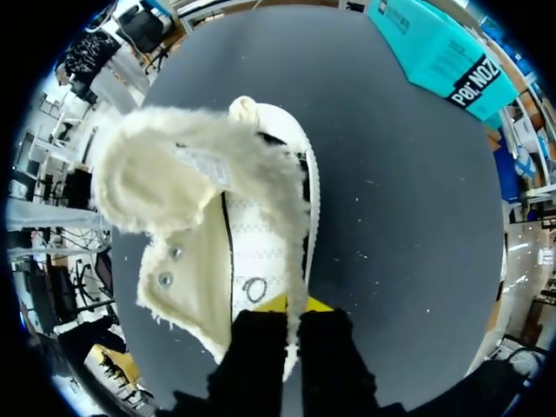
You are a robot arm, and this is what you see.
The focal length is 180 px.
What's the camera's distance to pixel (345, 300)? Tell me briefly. The scene depth at pixel (345, 300) is 16.4 centimeters.
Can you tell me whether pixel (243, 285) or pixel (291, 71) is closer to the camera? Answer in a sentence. Of pixel (291, 71) and pixel (243, 285), the one nearer the lens is pixel (243, 285).
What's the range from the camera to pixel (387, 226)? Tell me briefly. The range from the camera to pixel (387, 226) is 16.7 centimeters.
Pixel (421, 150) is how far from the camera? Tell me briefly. The z-distance from the camera to pixel (421, 150) is 17.1 centimeters.
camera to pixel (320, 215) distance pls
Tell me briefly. The photo places pixel (320, 215) at a depth of 17.1 centimeters.
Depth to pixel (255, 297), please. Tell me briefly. The z-distance from the camera to pixel (255, 297) is 15.2 centimeters.
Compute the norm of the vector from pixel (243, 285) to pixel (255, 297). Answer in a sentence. The vector from pixel (243, 285) to pixel (255, 297) has a length of 1.6 centimeters.
